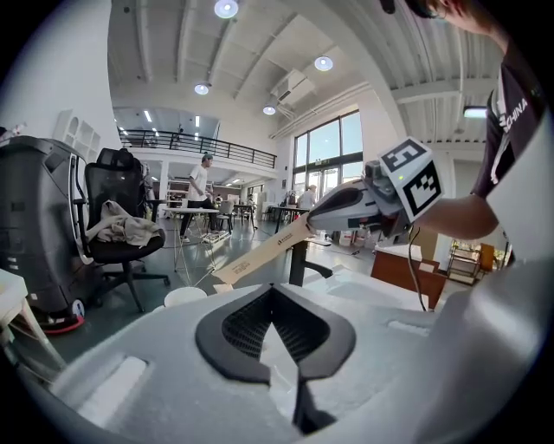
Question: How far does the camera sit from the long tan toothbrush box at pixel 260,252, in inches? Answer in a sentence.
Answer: The long tan toothbrush box at pixel 260,252 lies at roughly 9.0 in from the camera.

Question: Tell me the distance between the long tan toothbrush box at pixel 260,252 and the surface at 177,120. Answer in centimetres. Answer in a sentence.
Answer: The 3D distance between the long tan toothbrush box at pixel 260,252 and the surface at 177,120 comes to 741.4 cm.

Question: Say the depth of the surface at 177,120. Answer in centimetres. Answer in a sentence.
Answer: The distance from the camera to the surface at 177,120 is 422.1 cm.

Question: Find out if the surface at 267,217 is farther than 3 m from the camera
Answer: Yes.

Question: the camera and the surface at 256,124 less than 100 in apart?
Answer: No.

